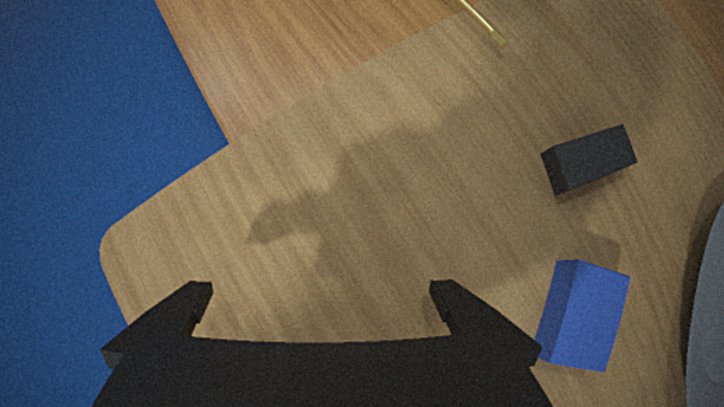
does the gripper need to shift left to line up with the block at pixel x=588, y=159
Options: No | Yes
No
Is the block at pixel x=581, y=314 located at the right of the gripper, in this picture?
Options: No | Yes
Yes
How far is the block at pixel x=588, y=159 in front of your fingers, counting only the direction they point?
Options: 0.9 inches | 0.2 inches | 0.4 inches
0.9 inches
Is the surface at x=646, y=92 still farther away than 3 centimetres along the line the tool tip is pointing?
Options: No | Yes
Yes
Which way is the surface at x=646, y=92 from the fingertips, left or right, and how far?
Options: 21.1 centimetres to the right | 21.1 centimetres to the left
21.1 centimetres to the right
